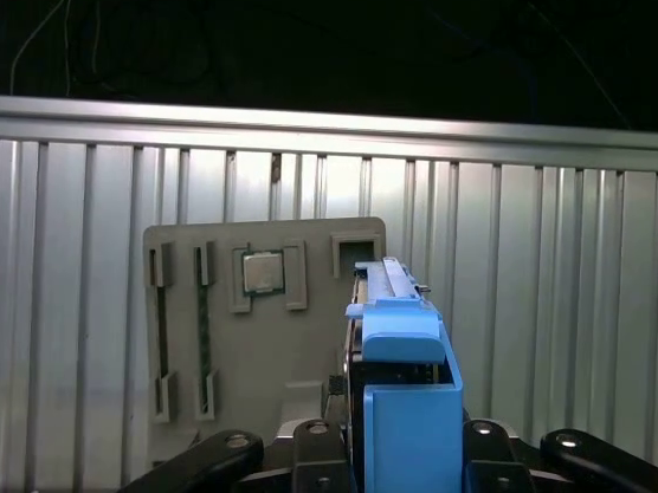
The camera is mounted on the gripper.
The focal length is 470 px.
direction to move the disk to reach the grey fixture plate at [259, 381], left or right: left
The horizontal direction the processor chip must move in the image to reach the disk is right.
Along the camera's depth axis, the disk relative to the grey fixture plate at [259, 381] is closer.
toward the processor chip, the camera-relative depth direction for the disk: farther
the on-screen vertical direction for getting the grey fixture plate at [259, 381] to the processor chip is up
